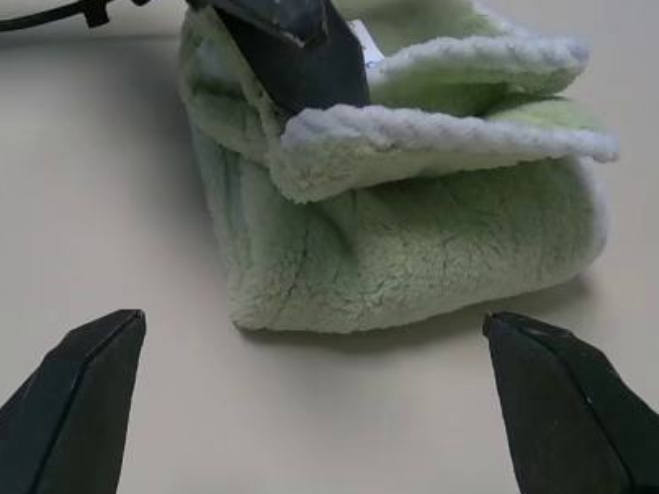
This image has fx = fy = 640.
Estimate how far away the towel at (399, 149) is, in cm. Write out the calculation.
Physical size ≈ 13.4 cm
Endpoints: (204, 184), (592, 115)
Apparent size = √((592 − 204)² + (184 − 115)²) = 394 px
Distance = focal length × physical size ÷ apparent size = 640 × 13.4 ÷ 394 = 21.8 cm
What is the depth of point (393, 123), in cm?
16.8
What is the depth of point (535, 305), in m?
0.230
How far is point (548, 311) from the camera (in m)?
0.229
